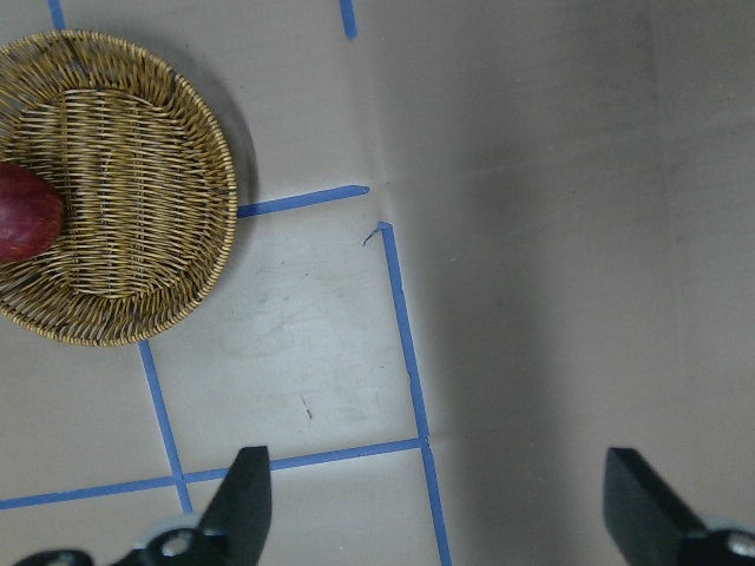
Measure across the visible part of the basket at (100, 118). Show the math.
Physical size ≈ 24.5 cm
Edges: (118, 39), (118, 344)
Size in pixels = 344 - 39 = 305 px
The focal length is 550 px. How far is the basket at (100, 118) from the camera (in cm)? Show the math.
Depth = focal length × physical size / size in pixels = 550 × 24.5 / 305 = 44.2 cm
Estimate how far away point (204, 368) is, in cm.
49.1
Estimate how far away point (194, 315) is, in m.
0.483
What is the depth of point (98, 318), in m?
0.470
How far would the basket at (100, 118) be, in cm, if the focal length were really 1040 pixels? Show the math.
Depth = focal length × physical size / size in pixels = 1040 × 24.5 / 305 = 83.5 cm
